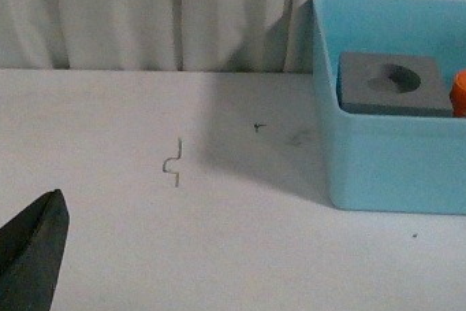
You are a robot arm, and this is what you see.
1. Quick sanity check: is the box at (387, 162) closer than 20 centimeters to the end effector tips?
1. No
2. Yes
1.
